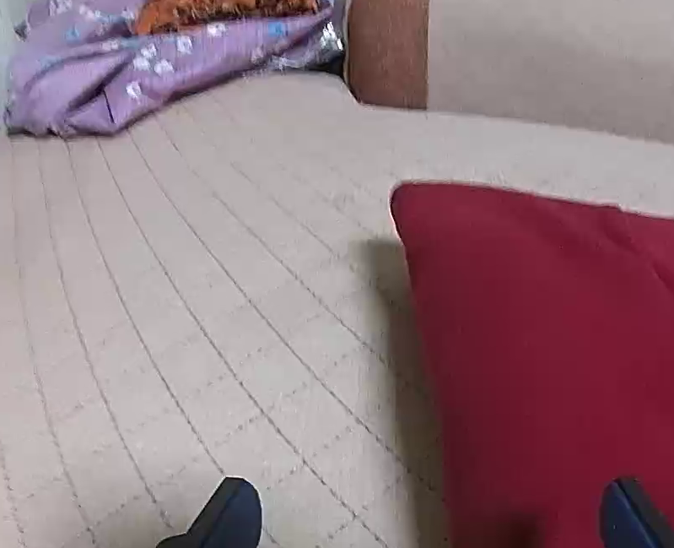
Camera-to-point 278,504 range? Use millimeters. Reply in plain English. Maybe 200 mm.
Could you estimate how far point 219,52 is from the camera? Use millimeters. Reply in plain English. 563 mm or so.
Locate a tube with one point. I can't spot any tube.
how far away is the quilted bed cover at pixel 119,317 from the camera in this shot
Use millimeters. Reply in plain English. Roughly 301 mm.
